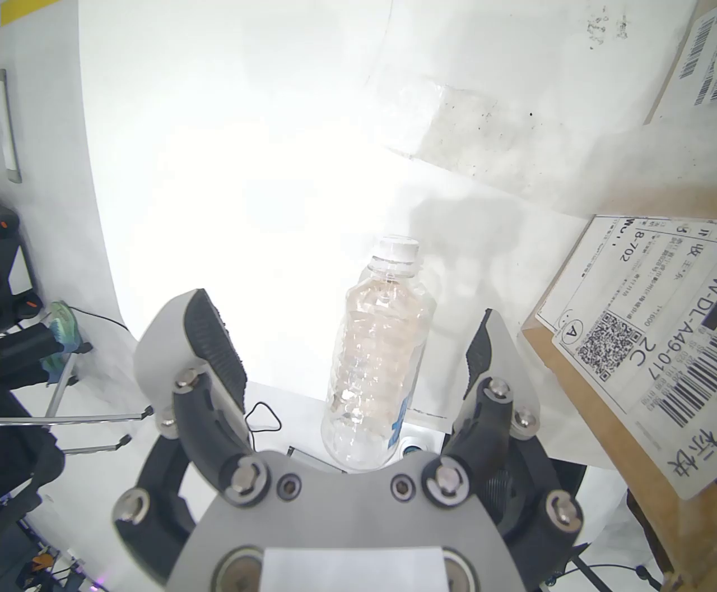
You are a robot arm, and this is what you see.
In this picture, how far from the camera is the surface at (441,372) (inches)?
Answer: I'd estimate 9.1 in.
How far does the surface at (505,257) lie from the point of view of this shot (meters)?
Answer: Somewhere near 0.188 m.
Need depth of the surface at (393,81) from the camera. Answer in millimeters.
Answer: It's about 167 mm away.
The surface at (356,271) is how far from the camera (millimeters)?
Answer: The camera is 219 mm from the surface at (356,271).
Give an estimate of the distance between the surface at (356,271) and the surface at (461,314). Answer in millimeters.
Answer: Roughly 90 mm.
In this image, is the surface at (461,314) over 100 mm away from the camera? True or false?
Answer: True
